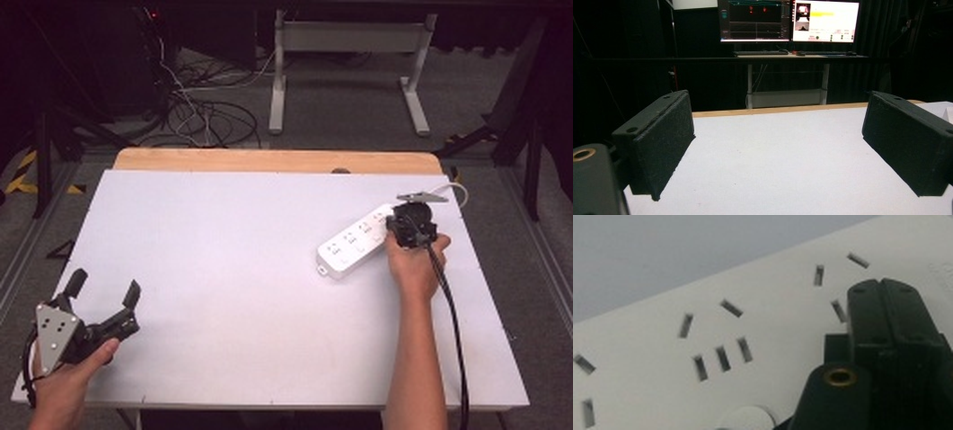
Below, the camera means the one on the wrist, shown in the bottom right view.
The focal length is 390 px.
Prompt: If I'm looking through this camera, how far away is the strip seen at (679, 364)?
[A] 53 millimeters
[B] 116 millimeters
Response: [B] 116 millimeters

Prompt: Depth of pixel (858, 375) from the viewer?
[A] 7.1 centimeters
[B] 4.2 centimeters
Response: [A] 7.1 centimeters

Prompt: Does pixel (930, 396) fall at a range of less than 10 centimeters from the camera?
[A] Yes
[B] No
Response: [A] Yes

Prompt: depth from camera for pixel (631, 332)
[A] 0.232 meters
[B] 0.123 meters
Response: [B] 0.123 meters

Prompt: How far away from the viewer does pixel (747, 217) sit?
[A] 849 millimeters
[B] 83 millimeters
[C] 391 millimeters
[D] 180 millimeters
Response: [D] 180 millimeters

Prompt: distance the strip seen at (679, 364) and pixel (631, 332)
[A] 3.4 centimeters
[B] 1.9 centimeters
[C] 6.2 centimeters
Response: [B] 1.9 centimeters

